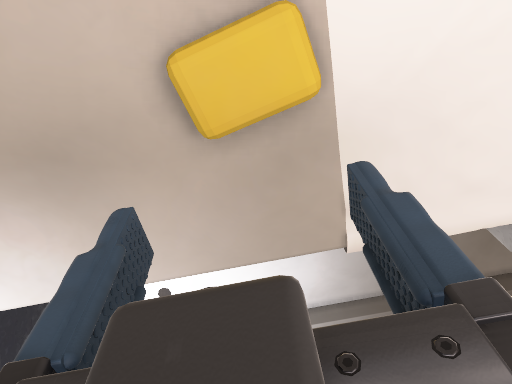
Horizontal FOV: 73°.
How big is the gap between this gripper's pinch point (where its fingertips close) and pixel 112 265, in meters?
0.061

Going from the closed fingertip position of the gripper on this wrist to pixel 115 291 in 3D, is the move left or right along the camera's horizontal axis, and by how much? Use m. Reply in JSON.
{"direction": "left", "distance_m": 0.044}

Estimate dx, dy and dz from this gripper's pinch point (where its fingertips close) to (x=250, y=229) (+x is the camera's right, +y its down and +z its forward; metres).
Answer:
(-0.002, 0.038, 0.273)

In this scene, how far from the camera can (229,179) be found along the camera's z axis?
1.296 feet

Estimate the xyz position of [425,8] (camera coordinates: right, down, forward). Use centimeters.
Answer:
(15.5, -16.8, 31.8)

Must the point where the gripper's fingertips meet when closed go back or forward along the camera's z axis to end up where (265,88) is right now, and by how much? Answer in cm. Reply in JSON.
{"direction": "forward", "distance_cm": 15.4}

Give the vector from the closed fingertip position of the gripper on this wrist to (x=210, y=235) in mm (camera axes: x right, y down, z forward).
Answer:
(-52, 46, 275)

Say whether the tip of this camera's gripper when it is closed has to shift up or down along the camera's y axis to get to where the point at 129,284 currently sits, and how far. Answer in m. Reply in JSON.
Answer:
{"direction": "down", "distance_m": 0.027}

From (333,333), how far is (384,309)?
1.673m

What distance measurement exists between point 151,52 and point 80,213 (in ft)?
0.680

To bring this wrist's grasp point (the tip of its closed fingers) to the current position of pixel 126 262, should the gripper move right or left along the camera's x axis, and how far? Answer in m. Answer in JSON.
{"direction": "left", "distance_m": 0.045}

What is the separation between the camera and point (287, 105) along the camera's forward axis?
0.324 meters

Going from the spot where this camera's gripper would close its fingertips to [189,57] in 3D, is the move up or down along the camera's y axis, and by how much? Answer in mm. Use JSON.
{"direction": "up", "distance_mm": 124}

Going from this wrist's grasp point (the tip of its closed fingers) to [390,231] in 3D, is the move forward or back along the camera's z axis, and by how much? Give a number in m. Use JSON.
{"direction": "back", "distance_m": 0.051}

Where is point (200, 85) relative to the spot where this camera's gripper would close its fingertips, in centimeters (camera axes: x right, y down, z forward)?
(-4.4, -10.3, 14.9)

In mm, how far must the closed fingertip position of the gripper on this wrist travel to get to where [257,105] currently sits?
184

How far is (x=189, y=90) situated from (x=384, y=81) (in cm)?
19.4

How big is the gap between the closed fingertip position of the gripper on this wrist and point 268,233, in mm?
282

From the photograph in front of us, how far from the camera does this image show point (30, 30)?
0.310 metres

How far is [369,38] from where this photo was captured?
328 millimetres
